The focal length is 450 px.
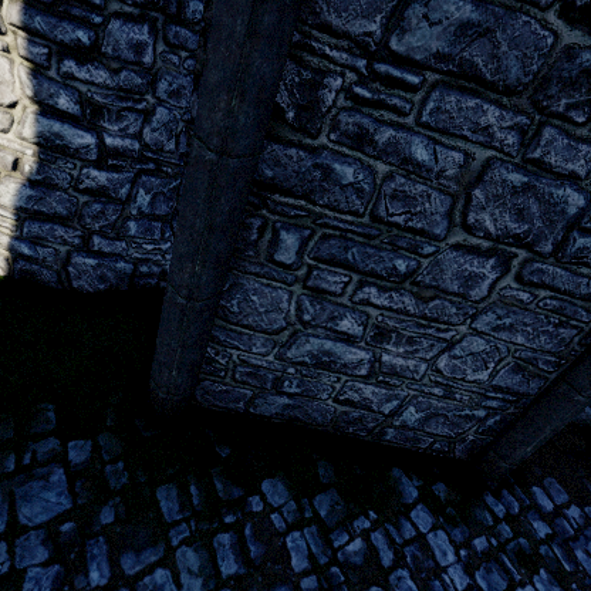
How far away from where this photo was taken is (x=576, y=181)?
3241 mm

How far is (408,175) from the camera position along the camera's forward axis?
3272 mm

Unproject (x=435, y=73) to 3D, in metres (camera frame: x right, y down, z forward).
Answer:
(0.90, -1.42, 2.81)

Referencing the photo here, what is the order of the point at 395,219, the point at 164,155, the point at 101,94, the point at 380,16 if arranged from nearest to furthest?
the point at 380,16 → the point at 395,219 → the point at 101,94 → the point at 164,155

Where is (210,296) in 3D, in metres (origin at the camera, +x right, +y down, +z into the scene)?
(-0.71, 0.00, 3.91)

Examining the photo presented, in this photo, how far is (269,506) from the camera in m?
4.64

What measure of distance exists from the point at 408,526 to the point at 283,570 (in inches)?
59.1

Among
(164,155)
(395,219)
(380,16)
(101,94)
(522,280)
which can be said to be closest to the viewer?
(380,16)

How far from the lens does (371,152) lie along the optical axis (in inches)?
125

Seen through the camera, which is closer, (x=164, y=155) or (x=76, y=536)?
(x=76, y=536)

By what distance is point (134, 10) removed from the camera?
442cm

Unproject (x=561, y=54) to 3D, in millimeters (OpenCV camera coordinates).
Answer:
(1629, -1471, 2661)

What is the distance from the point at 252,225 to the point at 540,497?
5.15 meters

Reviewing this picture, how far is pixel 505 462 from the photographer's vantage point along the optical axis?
534 cm

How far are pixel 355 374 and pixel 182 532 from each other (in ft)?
7.12

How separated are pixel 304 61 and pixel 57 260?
4268 mm

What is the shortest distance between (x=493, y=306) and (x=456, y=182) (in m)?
1.35

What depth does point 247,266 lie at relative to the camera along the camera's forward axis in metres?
3.88

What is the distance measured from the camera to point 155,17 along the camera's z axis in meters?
4.57

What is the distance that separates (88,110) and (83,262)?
1.86m

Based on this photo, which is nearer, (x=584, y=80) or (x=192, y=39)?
(x=584, y=80)

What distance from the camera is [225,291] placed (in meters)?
4.09

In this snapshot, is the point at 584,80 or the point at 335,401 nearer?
the point at 584,80
